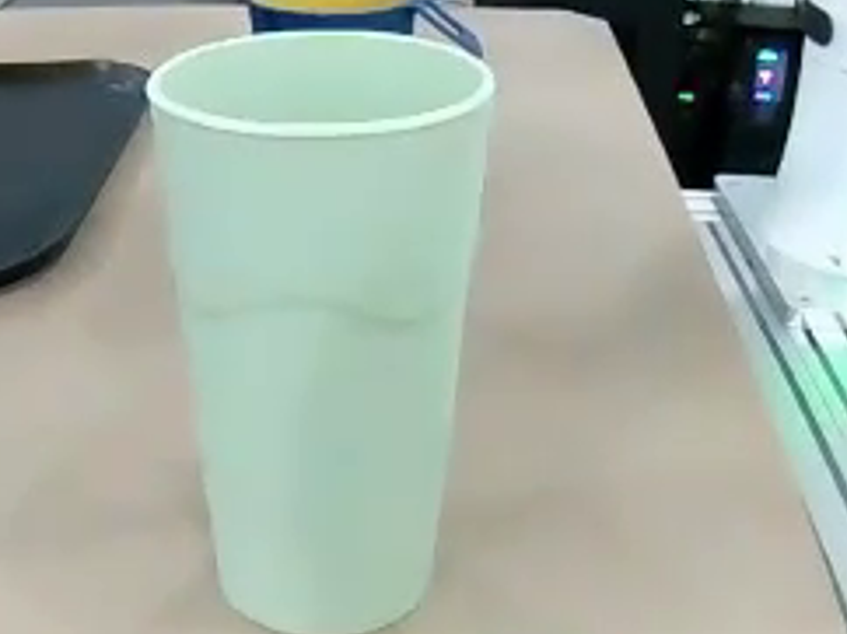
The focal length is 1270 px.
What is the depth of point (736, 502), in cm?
41.5
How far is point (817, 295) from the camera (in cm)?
83.7
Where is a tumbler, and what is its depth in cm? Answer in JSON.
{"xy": [320, 334], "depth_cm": 31.1}
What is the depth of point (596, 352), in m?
0.507
